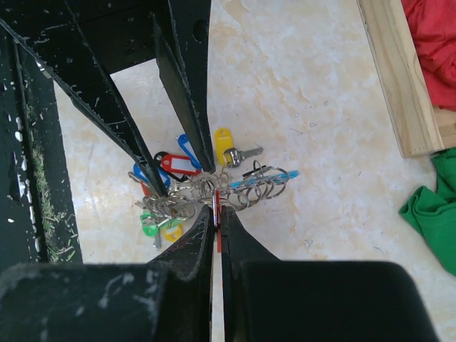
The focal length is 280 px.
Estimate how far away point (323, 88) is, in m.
0.38
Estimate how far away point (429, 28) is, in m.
0.34
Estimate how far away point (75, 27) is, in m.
0.09
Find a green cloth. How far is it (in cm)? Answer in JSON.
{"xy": [429, 211], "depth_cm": 35.8}
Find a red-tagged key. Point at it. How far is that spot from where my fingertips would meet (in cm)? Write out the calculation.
Where the fingertips would meet: pixel (220, 211), depth ~ 14.9 cm
Red-tagged key: pixel (176, 164), depth ~ 33.5 cm
Ahead = object depth - fingertip depth = 33.5 - 14.9 = 18.6 cm
Right of the fingertips ~ -5.8 cm
Down from the fingertips ~ -3.1 cm
Straight-line distance = sqrt(ahead**2 + right**2 + down**2) = sqrt(18.6**2 + (-5.8)**2 + (-3.1)**2) = 19.7 cm
